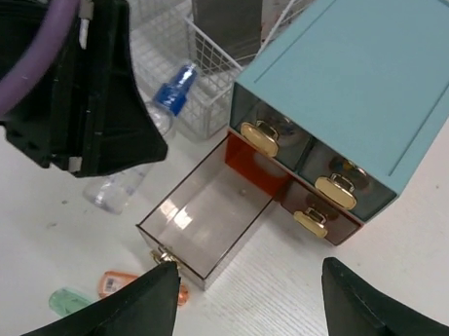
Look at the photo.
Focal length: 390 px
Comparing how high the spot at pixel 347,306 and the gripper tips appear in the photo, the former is lower.
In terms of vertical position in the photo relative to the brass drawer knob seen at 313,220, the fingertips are further down.
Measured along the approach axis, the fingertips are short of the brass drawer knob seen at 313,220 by 16 centimetres.
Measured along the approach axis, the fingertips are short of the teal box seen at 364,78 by 23 centimetres.
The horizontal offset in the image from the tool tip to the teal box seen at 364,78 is 9 centimetres to the right.
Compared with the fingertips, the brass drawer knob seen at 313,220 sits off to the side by 6 centimetres to the right.
